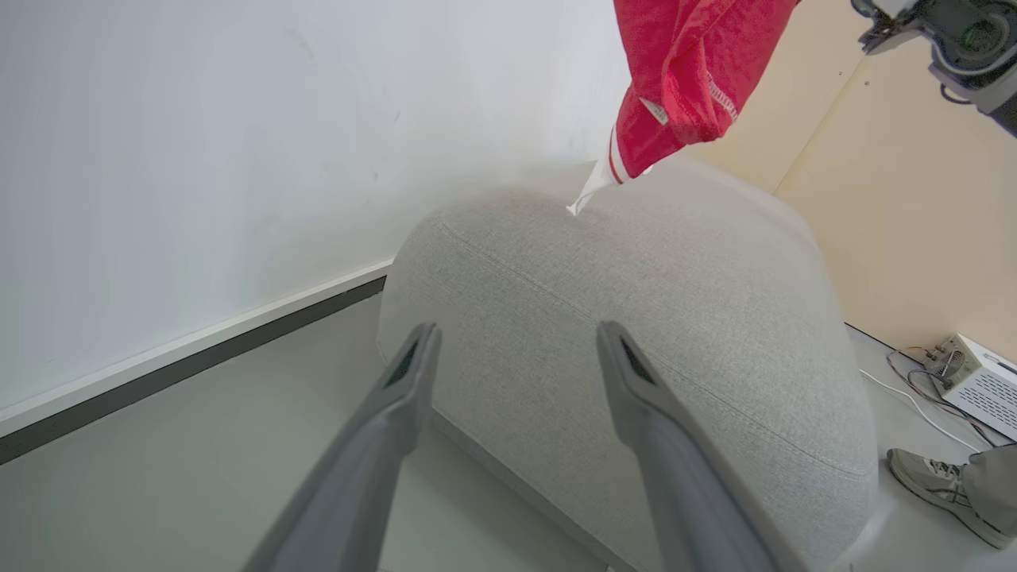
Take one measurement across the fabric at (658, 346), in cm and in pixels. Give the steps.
True size ≈ 49.7 cm
Edges: (474, 198), (867, 515)
Size in pixels = √((867 - 474)² + (515 - 198)²) = 505 px
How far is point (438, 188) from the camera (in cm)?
78.9
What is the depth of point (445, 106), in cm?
67.5
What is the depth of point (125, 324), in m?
0.43
